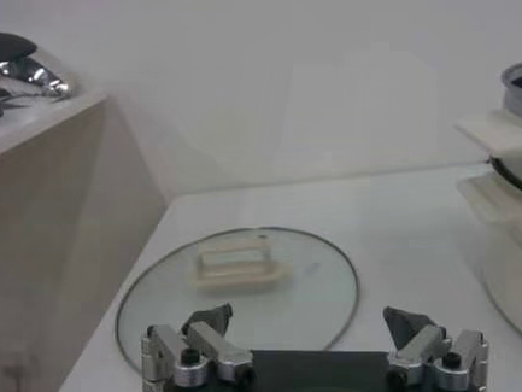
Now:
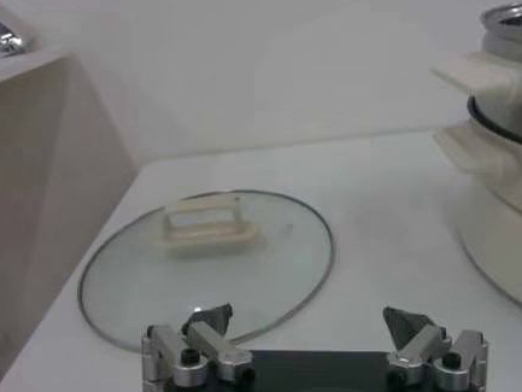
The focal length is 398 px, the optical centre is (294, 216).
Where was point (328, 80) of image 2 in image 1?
[352, 120]
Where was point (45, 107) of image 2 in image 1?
[84, 145]
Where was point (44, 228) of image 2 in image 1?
[76, 257]
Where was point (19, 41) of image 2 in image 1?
[66, 87]
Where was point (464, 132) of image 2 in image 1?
[487, 183]
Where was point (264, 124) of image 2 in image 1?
[289, 161]
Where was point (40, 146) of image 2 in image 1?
[78, 180]
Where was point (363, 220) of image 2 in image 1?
[387, 260]
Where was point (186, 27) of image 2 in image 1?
[218, 72]
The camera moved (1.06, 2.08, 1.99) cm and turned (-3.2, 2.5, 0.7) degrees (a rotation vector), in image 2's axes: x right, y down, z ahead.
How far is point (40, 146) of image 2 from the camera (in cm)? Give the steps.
Match in image 1: (78, 180)
Lens distortion: small
Without the rotation = (78, 180) rotated by (3.2, -2.5, -0.7) degrees = (53, 159)
Disparity in x = 53 - 40 = 13 px
Pixels from centre = 53 - 294 = -241 px
Depth = (focal length * move right - pixels from centre * move ahead) / disparity = (398 * 1.06 - (-241) * 1.99) / 13 = (421.88 - (-479.59)) / 13 = 901.47 / 13 = 69.3 cm
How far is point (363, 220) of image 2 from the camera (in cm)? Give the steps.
Match in image 1: (387, 260)
Lens distortion: small
Without the rotation = (387, 260) rotated by (3.2, -2.5, -0.7) degrees = (369, 236)
Disparity in y = 236 - 220 = 16 px
Pixels from centre = 236 - 216 = 20 px
Depth = (focal length * move down - pixels from centre * move ahead) / disparity = (398 * 2.08 - 20 * 1.99) / 16 = (827.84 - 39.8) / 16 = 788.04 / 16 = 49.3 cm
